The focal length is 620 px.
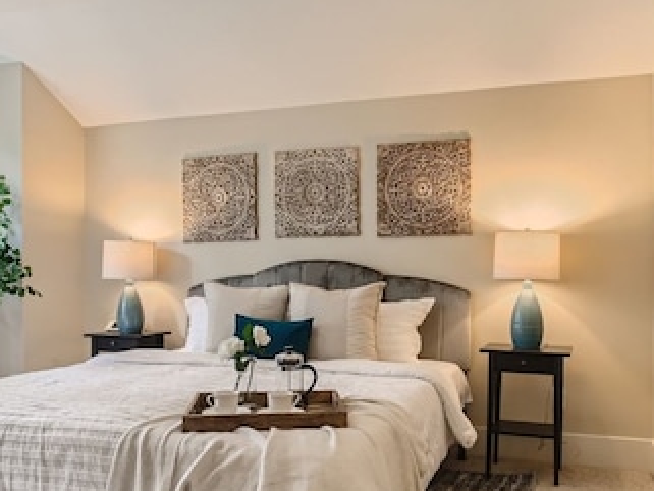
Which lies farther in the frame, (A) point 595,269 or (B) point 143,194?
(B) point 143,194

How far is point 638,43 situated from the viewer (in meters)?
3.51

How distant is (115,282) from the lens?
199 inches

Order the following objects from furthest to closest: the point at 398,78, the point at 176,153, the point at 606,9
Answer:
the point at 176,153
the point at 398,78
the point at 606,9

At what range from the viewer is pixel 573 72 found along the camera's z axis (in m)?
3.76

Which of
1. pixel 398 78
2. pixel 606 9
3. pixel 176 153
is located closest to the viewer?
pixel 606 9

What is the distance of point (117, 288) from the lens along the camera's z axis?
5071 millimetres

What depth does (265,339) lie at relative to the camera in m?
2.30

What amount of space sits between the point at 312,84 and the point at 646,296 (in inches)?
101

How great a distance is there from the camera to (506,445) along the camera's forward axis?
3.86 metres

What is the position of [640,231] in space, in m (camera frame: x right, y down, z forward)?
(1.90, -0.08, 3.64)

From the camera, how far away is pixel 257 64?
167 inches

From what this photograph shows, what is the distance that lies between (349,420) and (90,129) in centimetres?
396

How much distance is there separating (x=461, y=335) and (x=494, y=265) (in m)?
0.50

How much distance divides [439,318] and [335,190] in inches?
45.7

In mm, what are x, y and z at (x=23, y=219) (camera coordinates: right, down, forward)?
(-2192, -184, 4625)

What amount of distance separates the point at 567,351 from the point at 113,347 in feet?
10.1

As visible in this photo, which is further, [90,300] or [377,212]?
[90,300]

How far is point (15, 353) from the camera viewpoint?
181 inches

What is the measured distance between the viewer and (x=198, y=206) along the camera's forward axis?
188 inches

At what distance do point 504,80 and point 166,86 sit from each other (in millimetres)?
2399

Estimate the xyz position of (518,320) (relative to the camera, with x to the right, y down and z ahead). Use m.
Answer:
(1.14, 0.45, 3.58)
